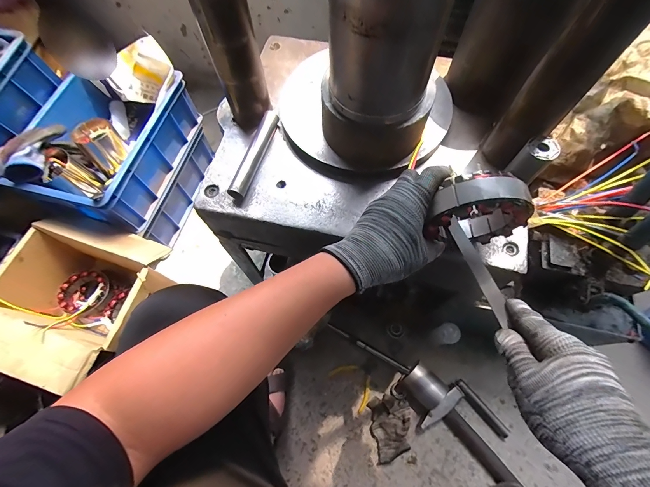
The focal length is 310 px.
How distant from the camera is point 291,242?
490 millimetres

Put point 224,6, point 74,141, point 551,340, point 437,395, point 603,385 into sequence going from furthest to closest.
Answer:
1. point 74,141
2. point 437,395
3. point 224,6
4. point 551,340
5. point 603,385

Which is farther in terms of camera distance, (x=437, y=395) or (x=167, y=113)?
(x=167, y=113)

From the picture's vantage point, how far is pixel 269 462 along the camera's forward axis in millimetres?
404

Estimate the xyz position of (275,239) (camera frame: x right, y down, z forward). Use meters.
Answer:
(-0.078, -0.007, 0.486)

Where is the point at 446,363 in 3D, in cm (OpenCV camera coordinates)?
(29.1, 28.8, 74.5)

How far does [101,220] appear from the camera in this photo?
761 millimetres

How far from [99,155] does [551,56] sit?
0.910m

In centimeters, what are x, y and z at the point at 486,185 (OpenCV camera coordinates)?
(16.0, -5.8, 30.6)

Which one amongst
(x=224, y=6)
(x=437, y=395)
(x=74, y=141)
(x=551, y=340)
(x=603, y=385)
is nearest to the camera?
(x=603, y=385)

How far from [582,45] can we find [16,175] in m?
0.962

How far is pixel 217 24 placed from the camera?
355 mm

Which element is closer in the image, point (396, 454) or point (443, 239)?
point (443, 239)

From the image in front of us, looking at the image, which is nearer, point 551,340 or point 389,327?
point 551,340

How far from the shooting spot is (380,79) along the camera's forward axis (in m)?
0.335

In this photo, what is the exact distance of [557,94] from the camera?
35.1 cm

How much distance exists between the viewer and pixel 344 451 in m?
0.695

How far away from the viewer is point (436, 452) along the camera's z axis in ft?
2.253

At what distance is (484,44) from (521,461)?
2.661 ft

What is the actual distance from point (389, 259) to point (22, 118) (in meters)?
0.895

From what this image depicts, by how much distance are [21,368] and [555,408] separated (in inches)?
32.75

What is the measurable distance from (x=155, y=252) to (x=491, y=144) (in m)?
0.702

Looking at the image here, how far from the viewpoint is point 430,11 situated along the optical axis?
0.903 feet
